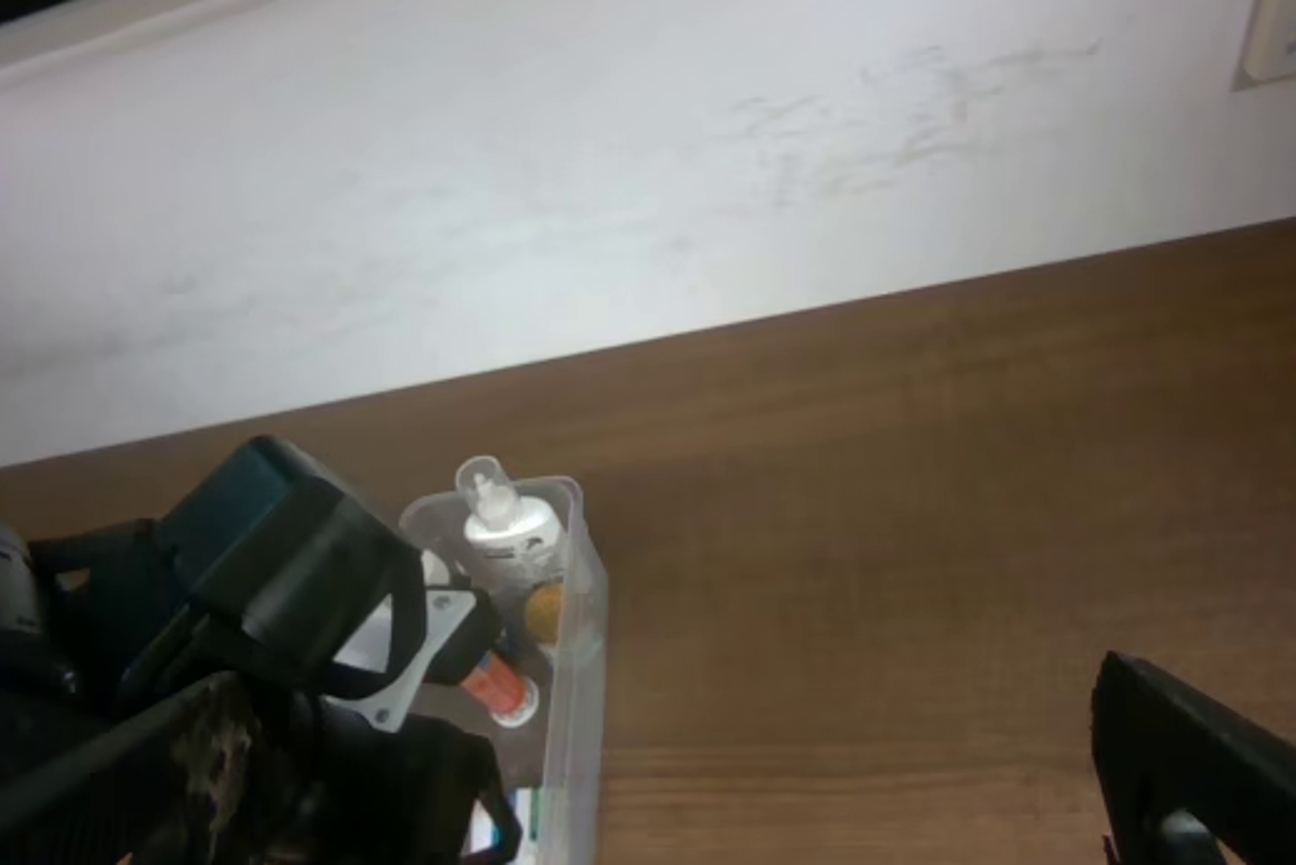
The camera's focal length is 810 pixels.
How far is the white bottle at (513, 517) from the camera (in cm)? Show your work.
Actual span ≈ 5.3 cm
Edge pixels: (474, 546), (539, 499)
Span in pixels = √((539 - 474)² + (546 - 499)²) = 80 px
Depth = focal length · actual span / span in pixels = 810 · 5.3 / 80 = 53.7 cm
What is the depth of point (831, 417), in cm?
64.3
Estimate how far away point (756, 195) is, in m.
0.646
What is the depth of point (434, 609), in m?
0.364
